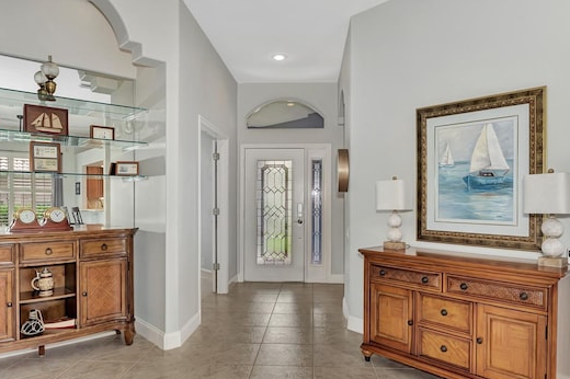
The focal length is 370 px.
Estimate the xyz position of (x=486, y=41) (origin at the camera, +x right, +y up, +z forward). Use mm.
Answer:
(1498, 1105, 2755)

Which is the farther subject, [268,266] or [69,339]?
[268,266]

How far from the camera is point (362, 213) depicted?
3.55 metres

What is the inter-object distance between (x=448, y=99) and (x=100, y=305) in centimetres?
331

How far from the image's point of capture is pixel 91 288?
301 centimetres

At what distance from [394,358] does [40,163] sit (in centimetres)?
309

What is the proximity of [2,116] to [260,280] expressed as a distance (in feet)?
12.7

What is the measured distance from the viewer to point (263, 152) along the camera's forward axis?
5.68m

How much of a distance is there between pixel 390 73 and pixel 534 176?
1603 millimetres

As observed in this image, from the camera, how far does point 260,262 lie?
566 centimetres

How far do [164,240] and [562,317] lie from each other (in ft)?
9.48

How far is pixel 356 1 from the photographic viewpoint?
11.3 ft

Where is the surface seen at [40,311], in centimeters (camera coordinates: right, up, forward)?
(-200, -100, 300)

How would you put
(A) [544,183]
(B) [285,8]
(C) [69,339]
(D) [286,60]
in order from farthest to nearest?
(D) [286,60] → (B) [285,8] → (C) [69,339] → (A) [544,183]

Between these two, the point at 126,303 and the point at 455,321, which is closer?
the point at 455,321

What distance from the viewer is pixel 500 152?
2.62m

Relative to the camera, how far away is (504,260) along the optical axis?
2.43 metres

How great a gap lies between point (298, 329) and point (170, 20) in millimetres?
3087

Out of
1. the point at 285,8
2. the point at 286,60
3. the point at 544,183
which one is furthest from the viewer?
the point at 286,60

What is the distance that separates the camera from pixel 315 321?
3824mm

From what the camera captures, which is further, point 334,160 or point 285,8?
point 334,160

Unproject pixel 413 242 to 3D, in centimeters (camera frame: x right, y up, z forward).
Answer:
(111, -46, 315)

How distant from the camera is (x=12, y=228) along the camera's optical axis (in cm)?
278
